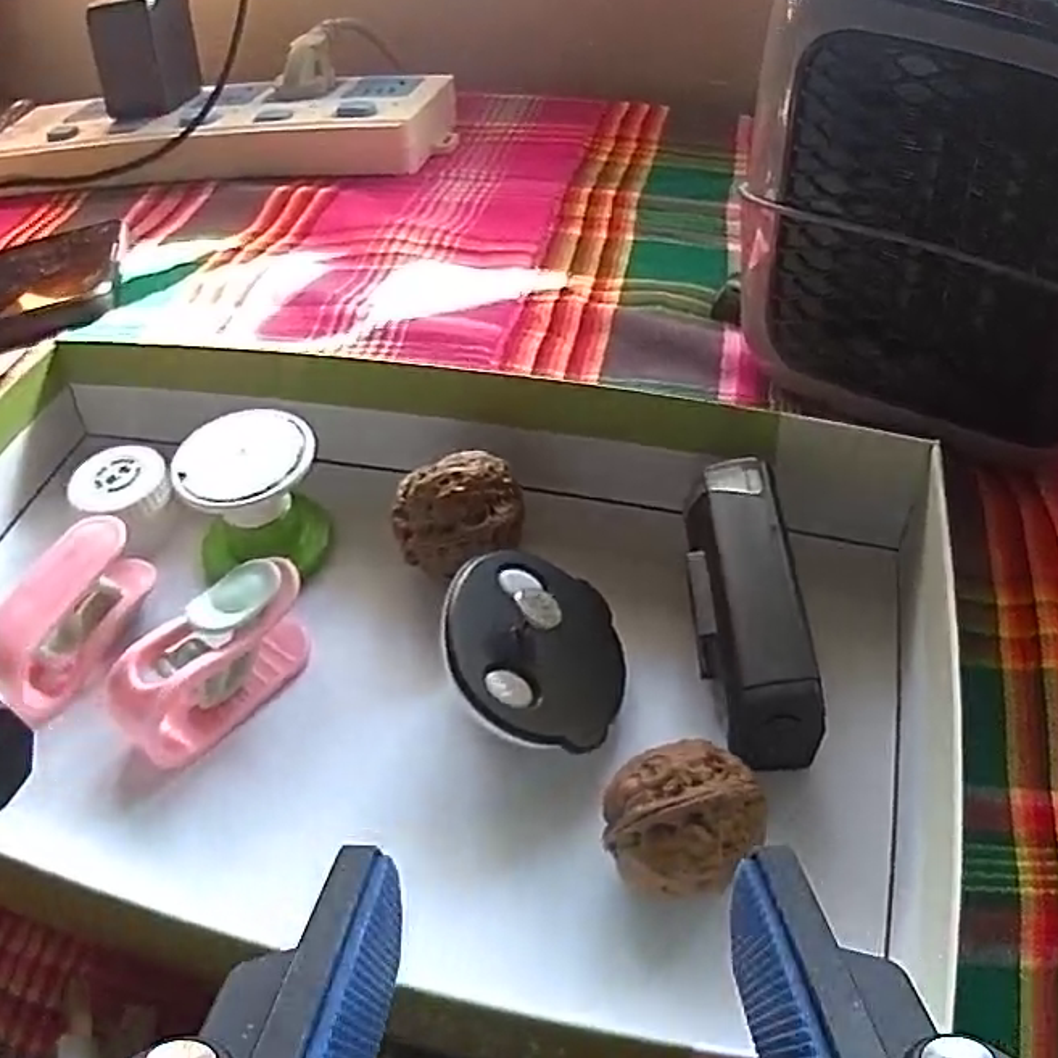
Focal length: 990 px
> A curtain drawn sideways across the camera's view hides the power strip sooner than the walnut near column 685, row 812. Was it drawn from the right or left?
left
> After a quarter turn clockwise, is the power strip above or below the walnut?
above
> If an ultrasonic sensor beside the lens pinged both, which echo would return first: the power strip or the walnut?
the walnut
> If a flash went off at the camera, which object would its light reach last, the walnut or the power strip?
the power strip
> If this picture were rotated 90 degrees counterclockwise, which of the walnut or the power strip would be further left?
the power strip
